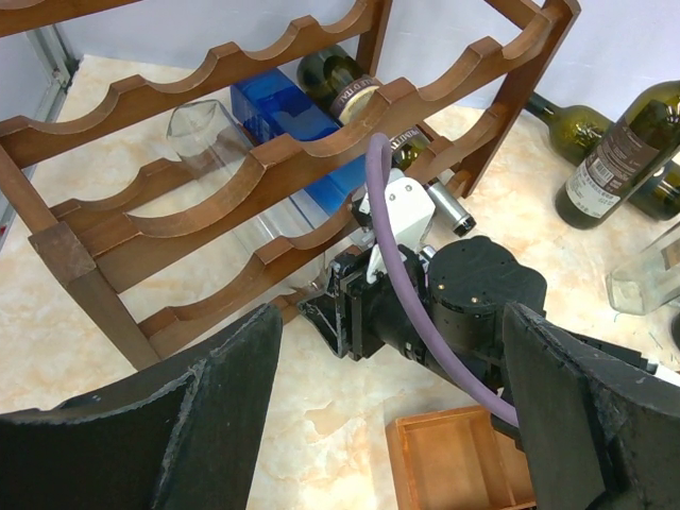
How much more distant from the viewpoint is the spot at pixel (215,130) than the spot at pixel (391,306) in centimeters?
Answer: 17.5 cm
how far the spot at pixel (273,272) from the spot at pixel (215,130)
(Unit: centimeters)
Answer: 24.5 cm
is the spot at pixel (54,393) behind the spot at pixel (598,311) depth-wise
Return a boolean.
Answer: false
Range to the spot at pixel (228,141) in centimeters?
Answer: 51.9 cm
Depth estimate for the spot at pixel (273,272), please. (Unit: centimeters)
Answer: 36.0 cm
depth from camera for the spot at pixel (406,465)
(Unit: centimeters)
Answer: 38.5 cm
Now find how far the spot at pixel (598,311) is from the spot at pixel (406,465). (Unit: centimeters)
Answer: 32.3 cm
